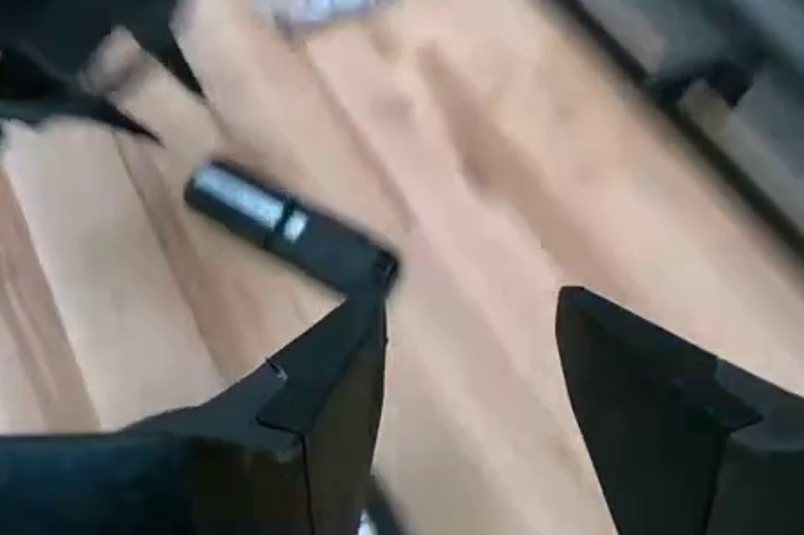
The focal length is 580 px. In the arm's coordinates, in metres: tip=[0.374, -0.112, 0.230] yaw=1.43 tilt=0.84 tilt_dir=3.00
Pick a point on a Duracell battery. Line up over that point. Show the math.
Duracell battery: at (289, 228)
Spot straight below the gripper: (441, 447)
Offset right in the image ≈ -0.091 m
Offset up in the image ≈ 0.124 m
Image right, in the arm's axes = (cos(yaw), sin(yaw)) = (cos(1.43), sin(1.43)) = (0.140, 0.990)
Image up, in the arm's axes = (-sin(yaw), cos(yaw)) = (-0.990, 0.140)
Move = offset right * image right + offset up * image up = -0.091 * (0.140, 0.990) + 0.124 * (-0.990, 0.140) = (-0.136, -0.073) m
Target = tip + move = (0.374, -0.112) + (-0.136, -0.073) = (0.238, -0.185) m
Distance to move = sqrt((-0.136)^2 + (-0.073)^2) = 0.154 m
Lined up to begin with (within 0.02 m)? 0.154 >= 0.02, so no
